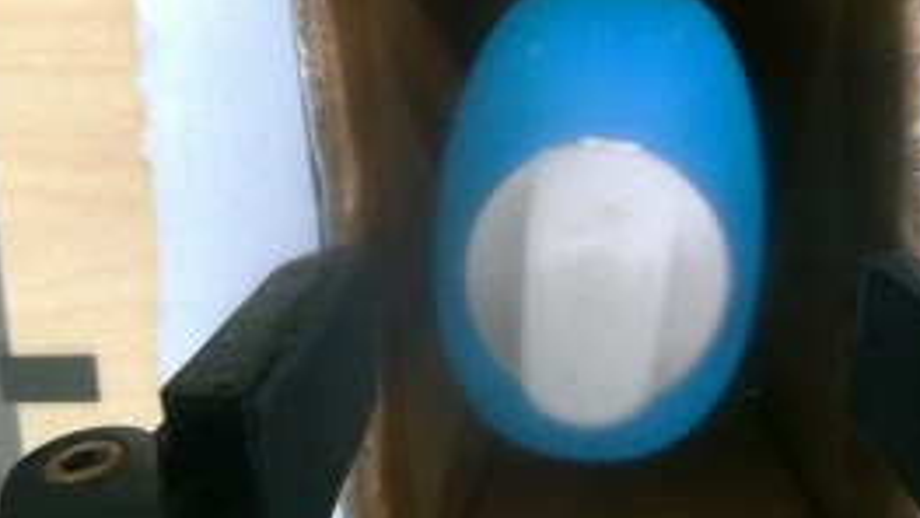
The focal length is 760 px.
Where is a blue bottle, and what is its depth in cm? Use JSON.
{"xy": [599, 124], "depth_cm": 11.1}
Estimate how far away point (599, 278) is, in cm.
9.2
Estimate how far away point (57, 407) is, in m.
0.335
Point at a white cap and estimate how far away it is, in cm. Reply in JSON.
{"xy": [599, 285], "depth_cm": 9.2}
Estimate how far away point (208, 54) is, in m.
0.299
